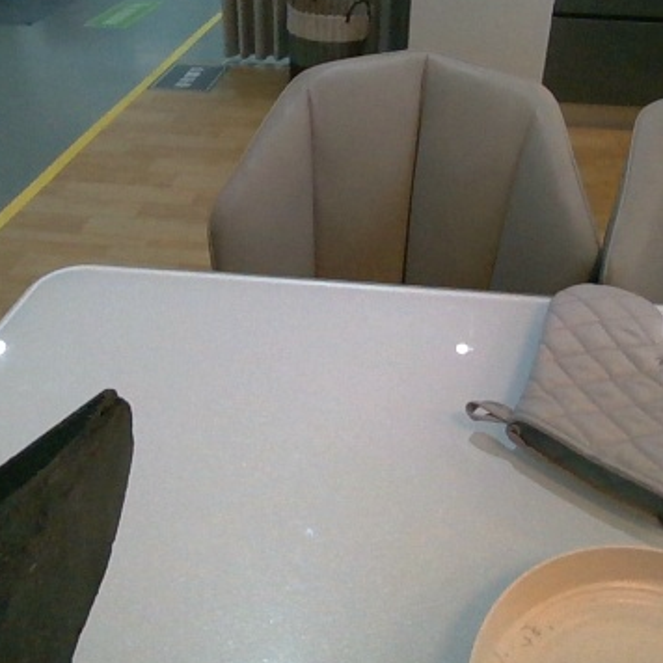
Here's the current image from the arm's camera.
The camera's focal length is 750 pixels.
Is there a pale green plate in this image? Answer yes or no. No
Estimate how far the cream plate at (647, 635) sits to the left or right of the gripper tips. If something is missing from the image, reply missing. Right 157 millimeters
